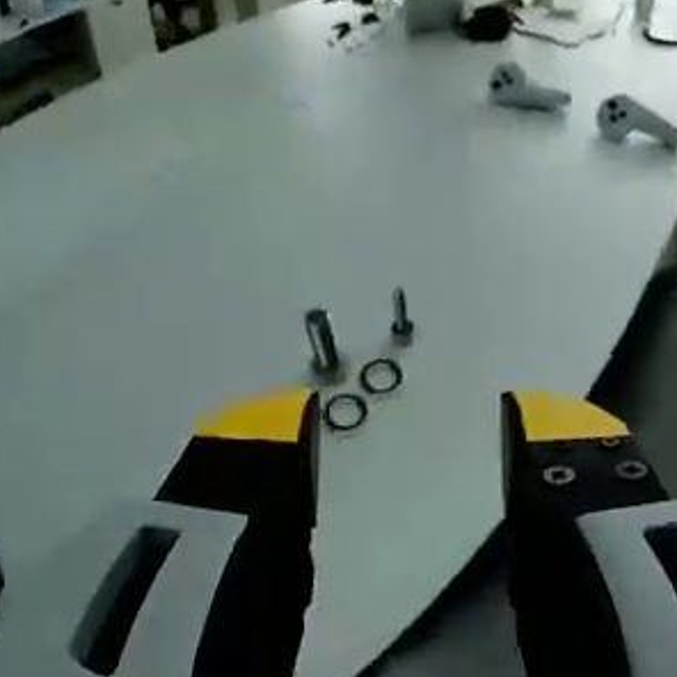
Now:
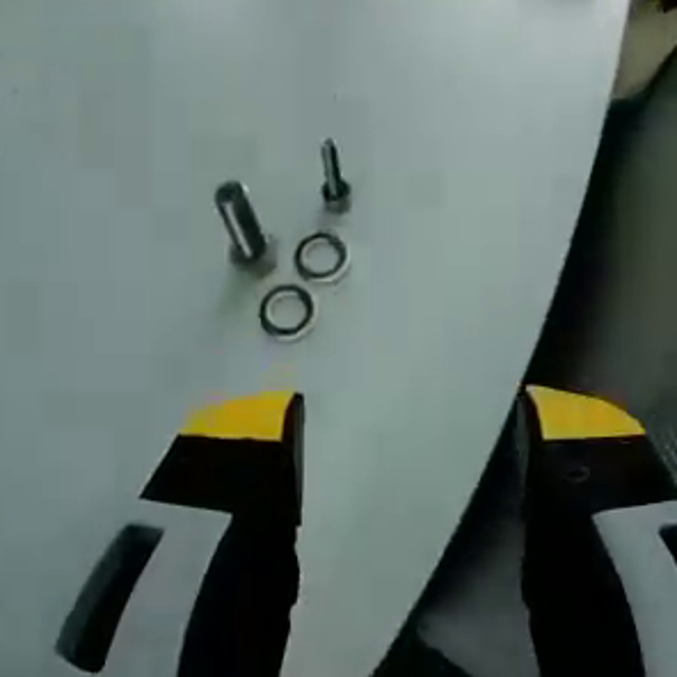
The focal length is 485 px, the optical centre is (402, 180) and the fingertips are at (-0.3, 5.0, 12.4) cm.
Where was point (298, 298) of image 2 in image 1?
[356, 405]
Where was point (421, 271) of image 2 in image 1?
[460, 399]
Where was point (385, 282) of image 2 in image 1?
[429, 404]
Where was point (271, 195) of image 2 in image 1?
[346, 322]
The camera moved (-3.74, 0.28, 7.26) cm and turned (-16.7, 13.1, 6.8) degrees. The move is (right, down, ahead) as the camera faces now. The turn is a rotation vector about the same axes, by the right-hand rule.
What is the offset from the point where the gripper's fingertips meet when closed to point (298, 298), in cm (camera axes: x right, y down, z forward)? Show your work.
In image 1: (356, 405)
Lens distortion: too large to triangulate
Estimated depth ~ 28.1 cm
Right of the camera ~ -6.2 cm
Down from the camera ~ 7.1 cm
From the fingertips = (right, down, depth) - fingertips = (-6.2, 7.1, 28.1) - (-0.3, 5.0, 12.4) = (-5.9, 2.1, 15.7) cm
Is that point where the fingertips would close? no
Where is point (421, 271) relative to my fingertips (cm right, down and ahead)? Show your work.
In image 1: (460, 399)
Lens distortion: too large to triangulate
Estimated depth ~ 29.5 cm
Right of the camera = (x - centre x) * depth / focal length = (421 - 402) * 29.5 / 485 = 1.2 cm
Down from the camera = (y - centre y) * depth / focal length = (271 - 180) * 29.5 / 485 = 5.5 cm
From the fingertips = (right, down, depth) - fingertips = (1.2, 5.5, 29.5) - (-0.3, 5.0, 12.4) = (1.5, 0.5, 17.1) cm
Is that point where the fingertips would close? no
